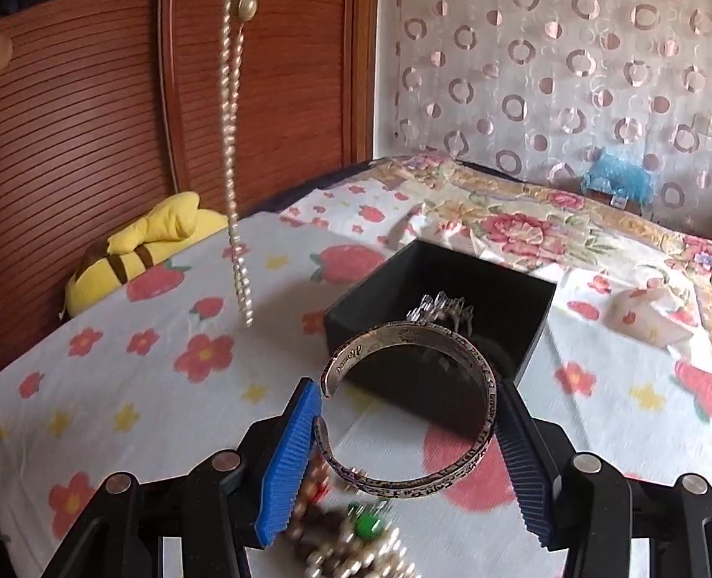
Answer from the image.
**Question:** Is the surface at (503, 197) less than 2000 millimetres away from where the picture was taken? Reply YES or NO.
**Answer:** YES

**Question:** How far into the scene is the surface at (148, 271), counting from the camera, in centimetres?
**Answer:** Approx. 42.0 centimetres

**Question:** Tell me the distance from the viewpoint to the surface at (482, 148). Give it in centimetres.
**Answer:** Approx. 199.0 centimetres

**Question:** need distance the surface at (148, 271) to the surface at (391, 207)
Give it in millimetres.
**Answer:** Approx. 806 millimetres

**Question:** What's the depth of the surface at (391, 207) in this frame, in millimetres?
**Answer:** Approx. 1109 millimetres

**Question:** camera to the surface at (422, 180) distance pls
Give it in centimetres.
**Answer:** Approx. 129.5 centimetres

